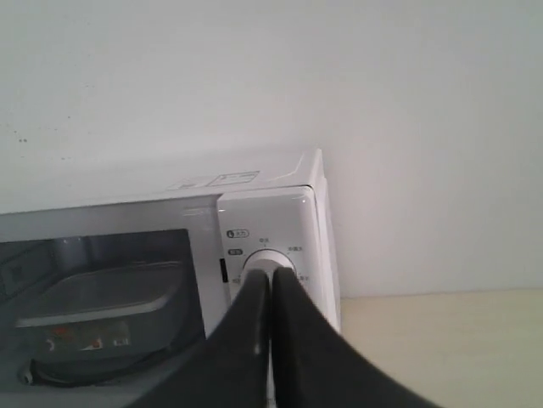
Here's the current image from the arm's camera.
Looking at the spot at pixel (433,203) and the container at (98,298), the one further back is the spot at pixel (433,203).
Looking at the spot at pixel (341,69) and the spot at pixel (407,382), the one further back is the spot at pixel (341,69).
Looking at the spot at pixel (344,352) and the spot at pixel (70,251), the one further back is the spot at pixel (70,251).
